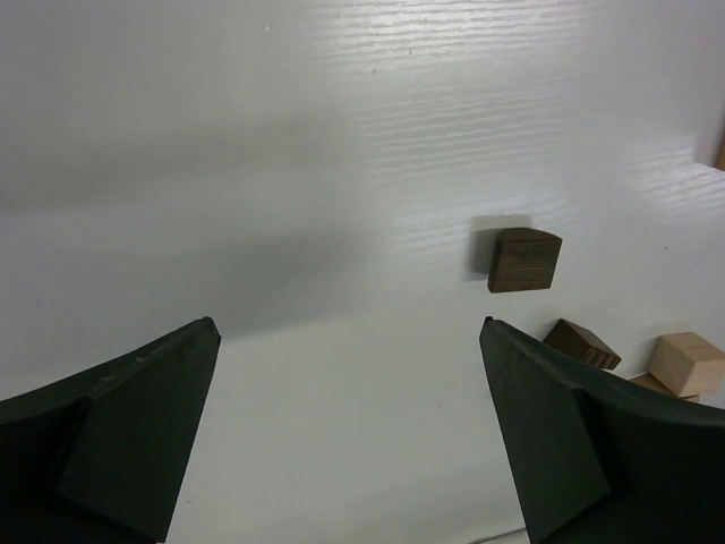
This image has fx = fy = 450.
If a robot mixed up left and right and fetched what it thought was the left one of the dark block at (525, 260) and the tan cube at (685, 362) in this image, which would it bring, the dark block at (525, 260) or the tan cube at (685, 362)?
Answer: The tan cube
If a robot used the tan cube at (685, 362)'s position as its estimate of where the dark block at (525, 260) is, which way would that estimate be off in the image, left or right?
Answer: Right
